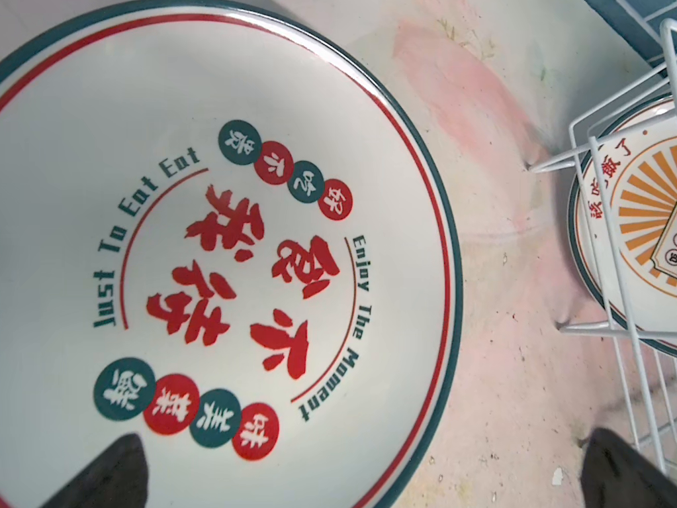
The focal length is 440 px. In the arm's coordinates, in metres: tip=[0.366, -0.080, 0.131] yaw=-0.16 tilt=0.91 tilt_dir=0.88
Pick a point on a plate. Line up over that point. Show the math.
Plate: at (174, 248)
Spot straight below the gripper: (223, 401)
Gap right in the image ≈ -0.023 m
Gap up in the image ≈ 0.051 m
Image right, in the arm's axes = (cos(yaw), sin(yaw)) = (cos(-0.16), sin(-0.16)) = (0.987, -0.159)
Image up, in the arm's axes = (-sin(yaw), cos(yaw)) = (0.159, 0.987)
Move = gap right * image right + gap up * image up = -0.023 * (0.987, -0.159) + 0.051 * (0.159, 0.987) = (-0.015, 0.054) m
Goal = tip + move = (0.366, -0.080) + (-0.015, 0.054) = (0.351, -0.026) m
Length of the move = sqrt((-0.015)^2 + 0.054^2) = 0.056 m
Lined up already (within 0.02 m)? 0.056 >= 0.02, so no
